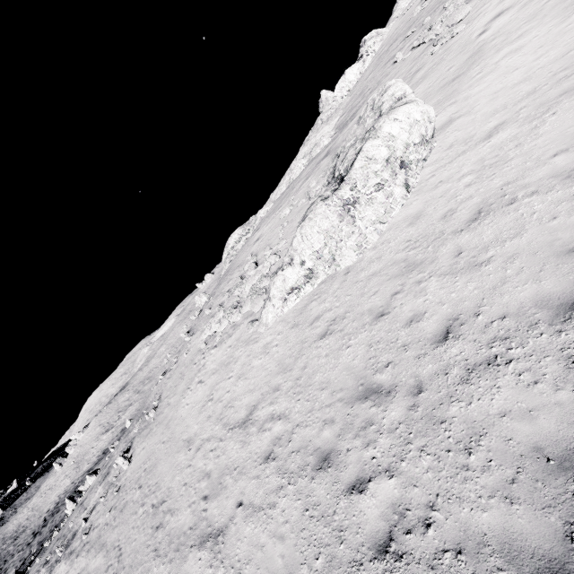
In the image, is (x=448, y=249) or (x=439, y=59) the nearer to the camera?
(x=448, y=249)

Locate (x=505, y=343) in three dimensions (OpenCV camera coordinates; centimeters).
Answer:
(421, 110, 553)

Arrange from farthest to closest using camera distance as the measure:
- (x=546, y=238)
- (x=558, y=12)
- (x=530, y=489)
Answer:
(x=558, y=12)
(x=546, y=238)
(x=530, y=489)

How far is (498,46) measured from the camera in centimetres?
1342

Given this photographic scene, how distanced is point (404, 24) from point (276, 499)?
1501 inches

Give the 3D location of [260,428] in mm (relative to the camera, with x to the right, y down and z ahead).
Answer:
(-866, 4622, 9391)

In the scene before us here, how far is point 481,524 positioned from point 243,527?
18.7 feet

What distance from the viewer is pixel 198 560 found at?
303 inches

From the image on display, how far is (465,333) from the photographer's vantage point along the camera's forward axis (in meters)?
6.30

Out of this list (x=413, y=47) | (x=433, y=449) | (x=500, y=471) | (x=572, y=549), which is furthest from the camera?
(x=413, y=47)

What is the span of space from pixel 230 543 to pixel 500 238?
10362 millimetres

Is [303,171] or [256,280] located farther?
[303,171]

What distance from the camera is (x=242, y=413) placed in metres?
10.7

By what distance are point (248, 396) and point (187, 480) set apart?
3.67 meters

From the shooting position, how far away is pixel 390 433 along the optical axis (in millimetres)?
6043

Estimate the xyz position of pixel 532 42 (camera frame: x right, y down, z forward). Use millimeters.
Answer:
(10123, -10086, 11844)

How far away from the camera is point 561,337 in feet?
16.2

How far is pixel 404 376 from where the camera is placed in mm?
6723

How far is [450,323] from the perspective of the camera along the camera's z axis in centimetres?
674

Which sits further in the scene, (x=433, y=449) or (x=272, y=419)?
(x=272, y=419)

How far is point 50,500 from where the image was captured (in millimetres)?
63094

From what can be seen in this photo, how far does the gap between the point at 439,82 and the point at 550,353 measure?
1640 centimetres

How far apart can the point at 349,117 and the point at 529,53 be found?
42.0 ft
